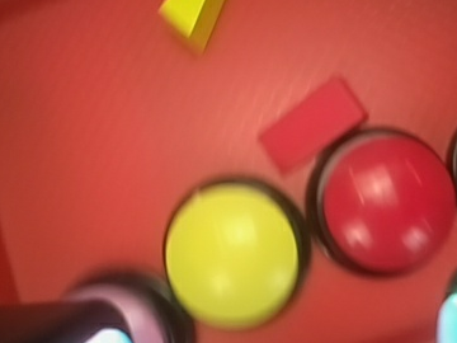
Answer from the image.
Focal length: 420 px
(1) Set the gripper width for the red button near [385, 198]: how wide is it (centimetres)?
Solution: 7.4 cm
(2) Identify whichever of the red button near [385, 198] and the red tray lies farther from the camera.
Solution: The red tray
